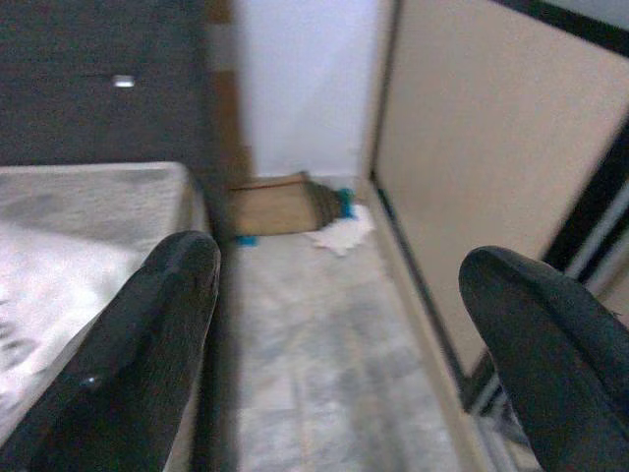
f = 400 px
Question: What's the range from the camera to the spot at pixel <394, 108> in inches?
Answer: Approx. 45.3 in

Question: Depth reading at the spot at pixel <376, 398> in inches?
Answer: Approx. 35.4 in

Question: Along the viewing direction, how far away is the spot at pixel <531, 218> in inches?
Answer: Approx. 23.6 in

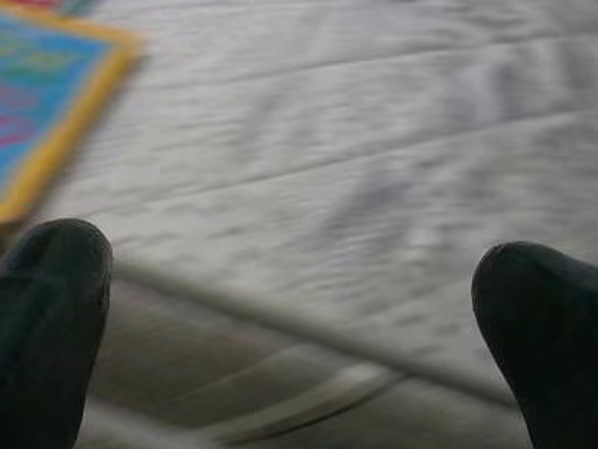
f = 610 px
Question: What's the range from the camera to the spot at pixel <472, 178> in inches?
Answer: Approx. 14.9 in

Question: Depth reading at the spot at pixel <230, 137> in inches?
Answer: Approx. 14.0 in

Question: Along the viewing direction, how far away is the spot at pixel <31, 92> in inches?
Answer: Approx. 12.8 in

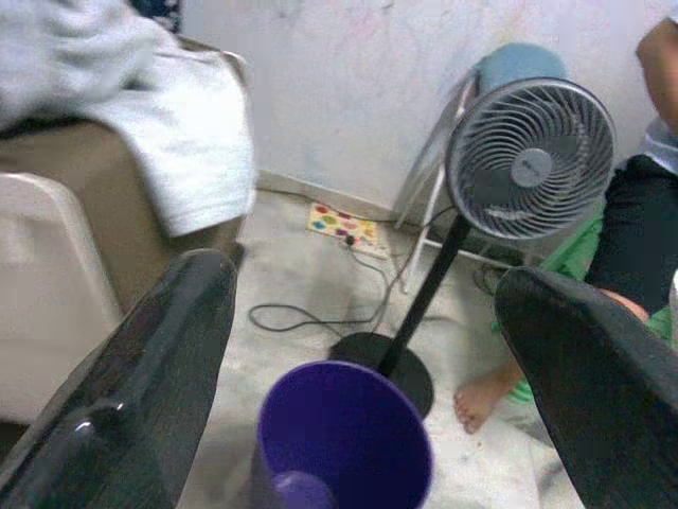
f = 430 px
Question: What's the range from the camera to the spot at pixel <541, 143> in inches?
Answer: Approx. 26.9 in

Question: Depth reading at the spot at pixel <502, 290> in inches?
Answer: Approx. 4.0 in

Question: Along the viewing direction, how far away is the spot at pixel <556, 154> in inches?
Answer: Approx. 27.1 in

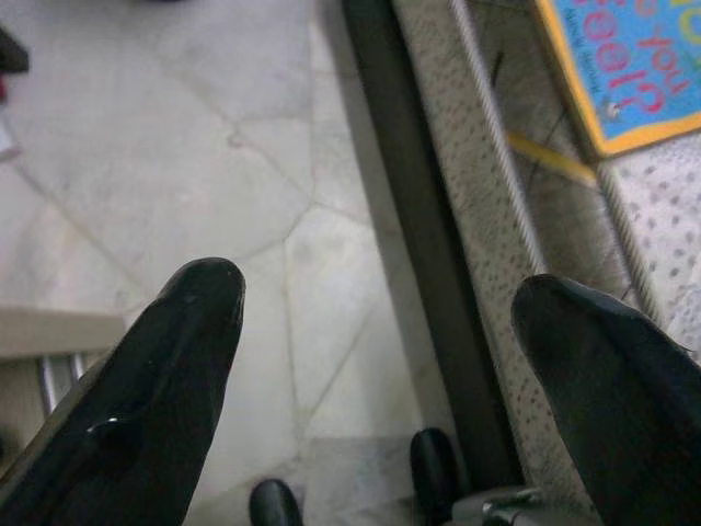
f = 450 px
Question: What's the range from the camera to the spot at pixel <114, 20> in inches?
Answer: Approx. 31.7 in

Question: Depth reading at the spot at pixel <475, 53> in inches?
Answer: Approx. 16.1 in

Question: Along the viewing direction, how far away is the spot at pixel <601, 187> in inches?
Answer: Approx. 13.3 in

